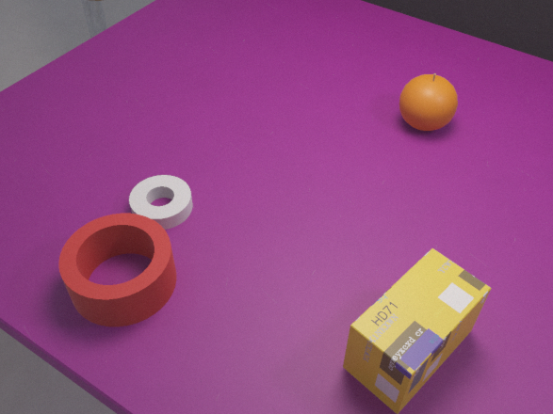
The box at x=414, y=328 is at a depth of 49.6 centimetres.
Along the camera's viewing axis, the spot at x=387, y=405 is 52.6 centimetres out.
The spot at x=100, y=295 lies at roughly 55.1 centimetres from the camera.
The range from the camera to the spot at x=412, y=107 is 75.2 centimetres.
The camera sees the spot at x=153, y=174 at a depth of 73.0 centimetres.
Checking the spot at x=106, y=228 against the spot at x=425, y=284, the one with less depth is the spot at x=425, y=284.
